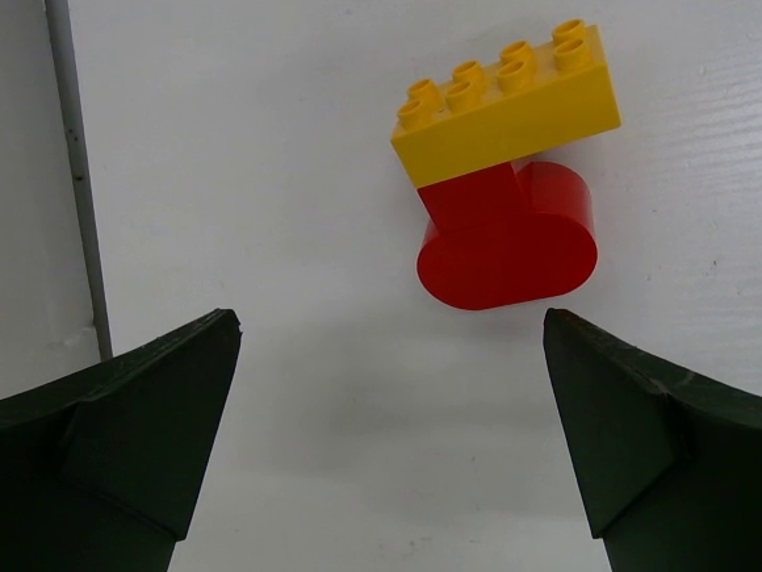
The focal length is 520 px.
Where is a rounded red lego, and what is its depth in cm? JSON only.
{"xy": [509, 241], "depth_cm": 17.1}
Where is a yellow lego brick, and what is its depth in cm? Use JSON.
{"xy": [509, 105], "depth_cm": 14.1}
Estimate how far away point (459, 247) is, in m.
0.177
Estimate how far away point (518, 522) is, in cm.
21.6
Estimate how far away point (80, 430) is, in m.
0.081
